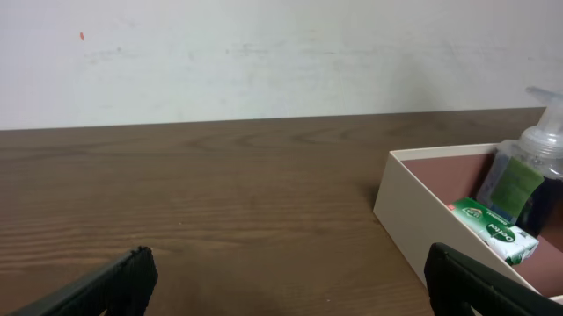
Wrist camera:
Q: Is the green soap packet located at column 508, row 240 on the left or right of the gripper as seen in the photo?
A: right
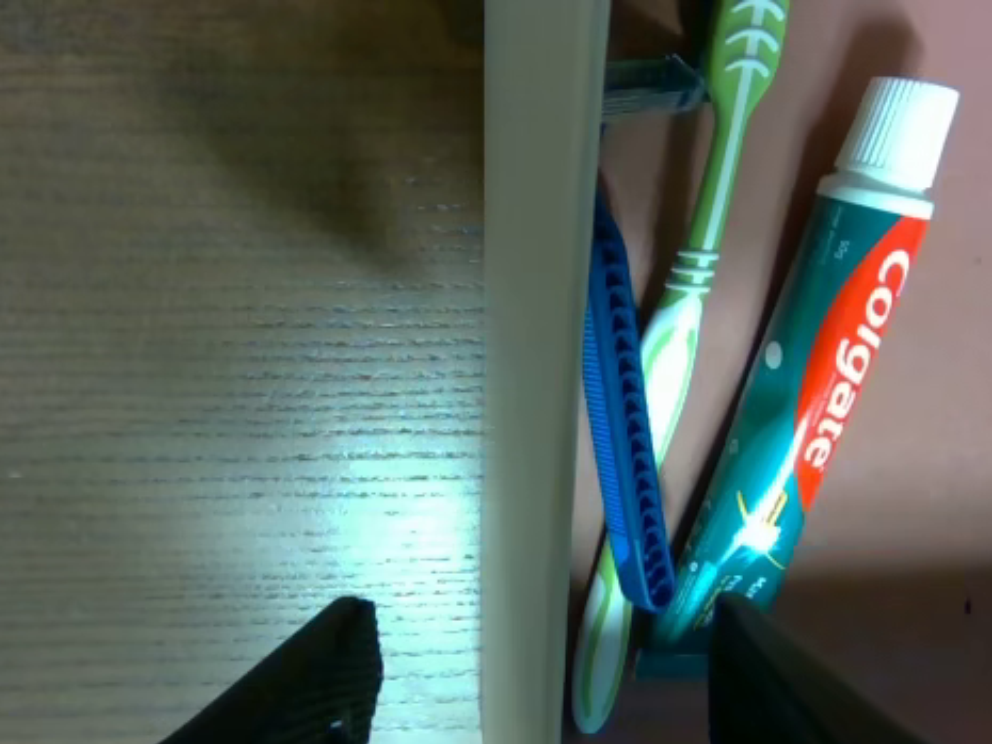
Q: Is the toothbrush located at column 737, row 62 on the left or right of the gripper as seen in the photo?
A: right
